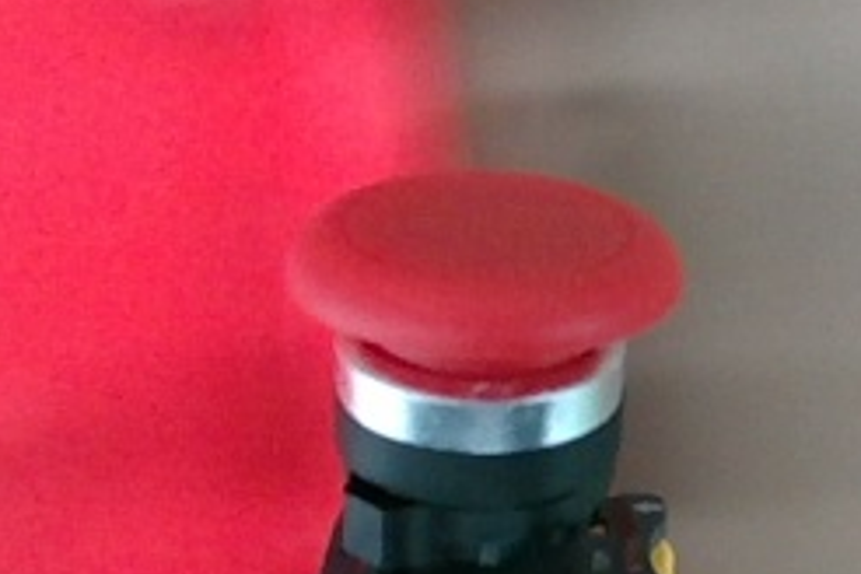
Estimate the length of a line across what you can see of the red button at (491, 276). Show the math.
Real size ≈ 3.7 cm
Edges: (292, 276), (680, 276)
Size in pixels = 680 - 292 = 388 px
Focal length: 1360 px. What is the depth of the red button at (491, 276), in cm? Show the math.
Distance from the camera = focal length × real size / size in pixels = 1360 × 3.7 / 388 = 13.0 cm
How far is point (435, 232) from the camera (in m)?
0.133
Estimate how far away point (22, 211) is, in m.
0.230
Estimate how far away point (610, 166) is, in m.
0.233
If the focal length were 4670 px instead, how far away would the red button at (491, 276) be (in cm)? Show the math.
Distance from the camera = focal length × real size / size in pixels = 4670 × 3.7 / 388 = 44.5 cm
